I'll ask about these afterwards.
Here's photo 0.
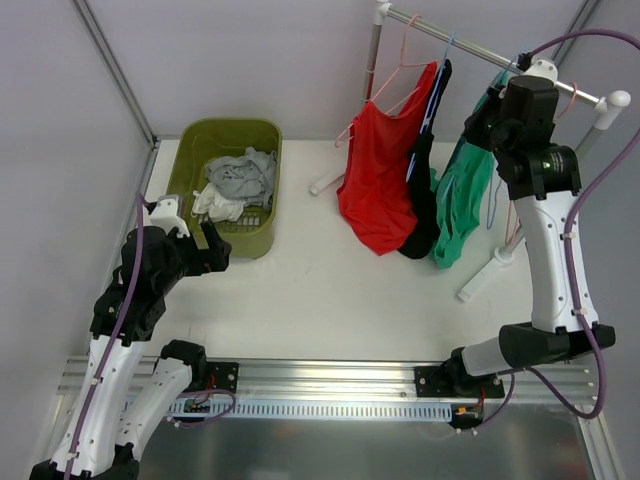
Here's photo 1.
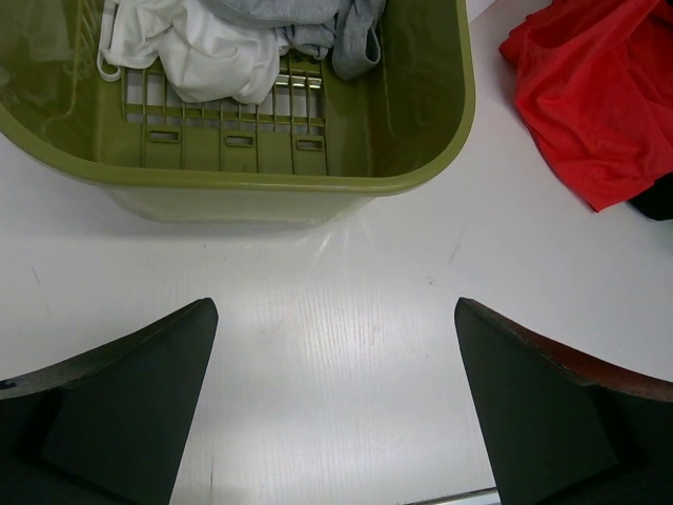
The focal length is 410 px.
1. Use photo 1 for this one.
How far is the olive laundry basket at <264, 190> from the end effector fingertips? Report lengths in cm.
about 9.5 centimetres
